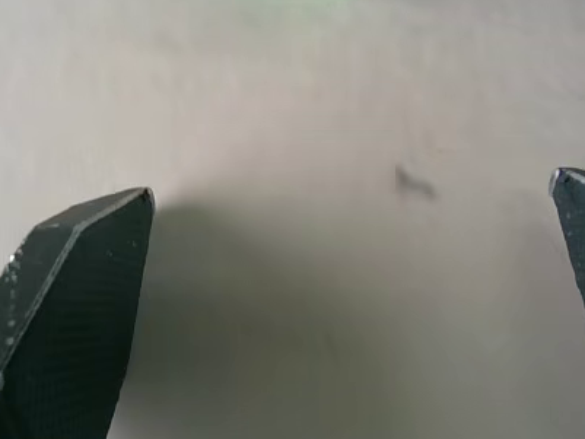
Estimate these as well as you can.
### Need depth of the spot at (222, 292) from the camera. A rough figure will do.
10cm

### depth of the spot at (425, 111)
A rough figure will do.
12cm

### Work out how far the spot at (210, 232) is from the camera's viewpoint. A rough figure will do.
10cm

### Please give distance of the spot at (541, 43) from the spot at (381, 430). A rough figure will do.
9cm

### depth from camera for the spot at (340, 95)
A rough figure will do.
12cm

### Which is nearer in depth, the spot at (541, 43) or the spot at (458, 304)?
the spot at (458, 304)

